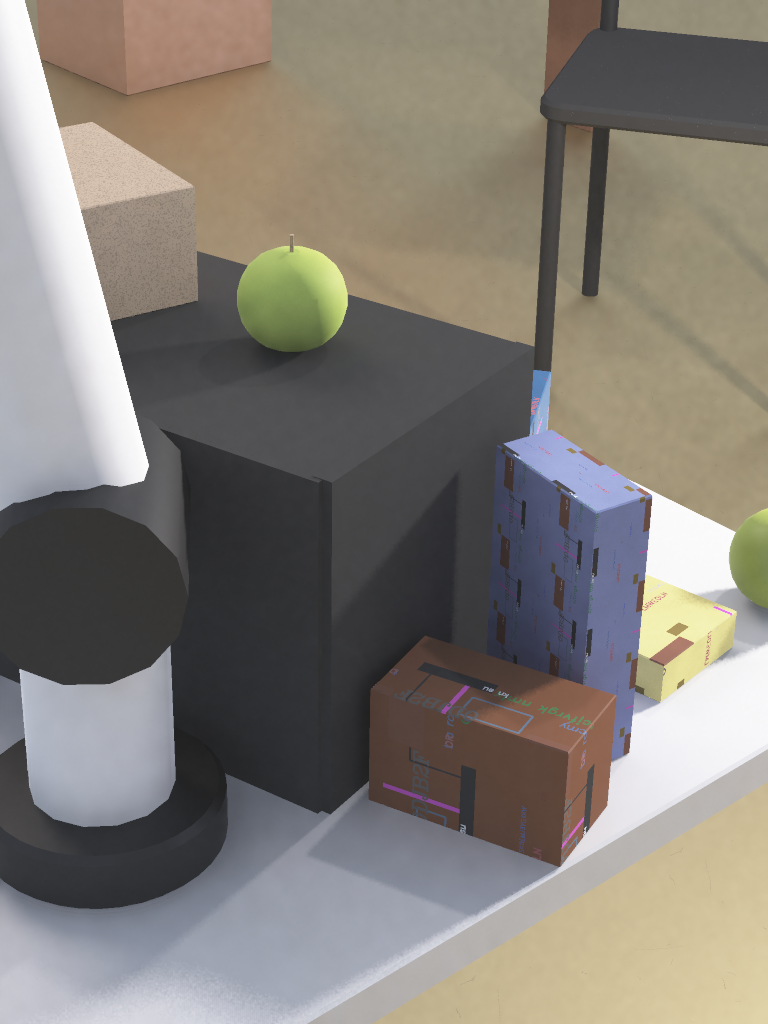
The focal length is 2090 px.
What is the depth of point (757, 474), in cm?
302.1
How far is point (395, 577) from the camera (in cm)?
114.7
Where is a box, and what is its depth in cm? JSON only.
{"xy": [491, 749], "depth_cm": 111.4}
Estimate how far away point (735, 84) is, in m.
3.120
